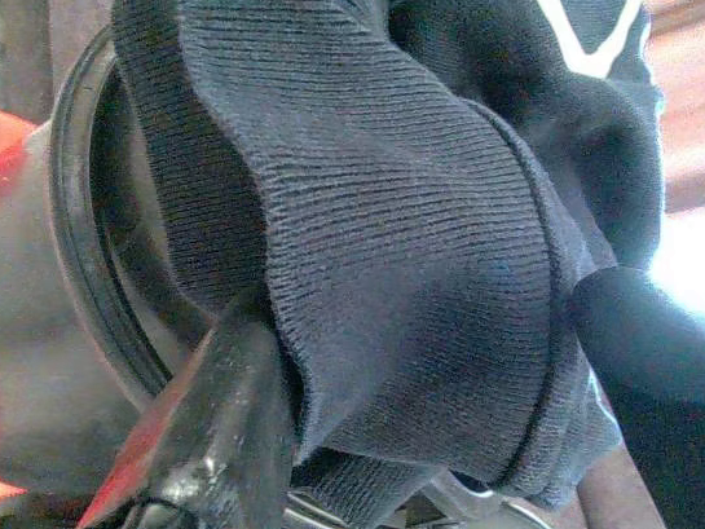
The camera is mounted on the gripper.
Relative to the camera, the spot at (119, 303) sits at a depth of 189 mm.
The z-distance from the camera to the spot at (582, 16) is 138 mm.
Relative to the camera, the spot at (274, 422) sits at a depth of 70 mm.
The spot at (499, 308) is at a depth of 99 mm.
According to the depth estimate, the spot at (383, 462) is 121 mm from the camera.
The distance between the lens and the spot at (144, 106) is 102 mm.
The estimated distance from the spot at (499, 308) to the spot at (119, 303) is 143 mm.
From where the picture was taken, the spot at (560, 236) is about 103 mm away.
